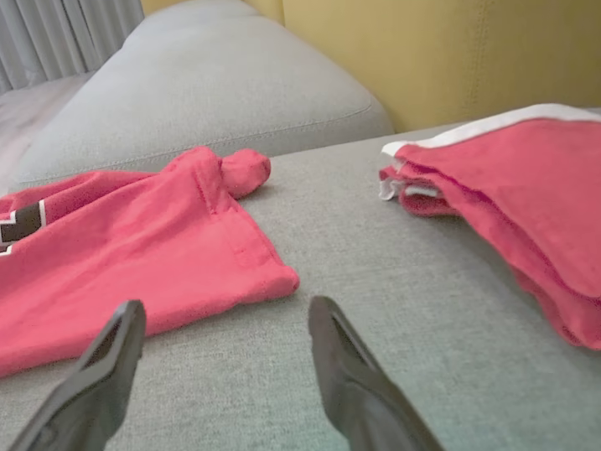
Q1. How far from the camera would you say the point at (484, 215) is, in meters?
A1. The depth is 0.193 meters.

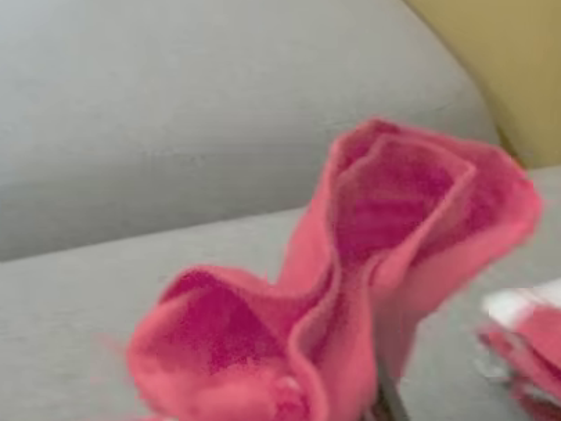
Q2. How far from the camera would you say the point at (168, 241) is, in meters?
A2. The depth is 0.342 meters.

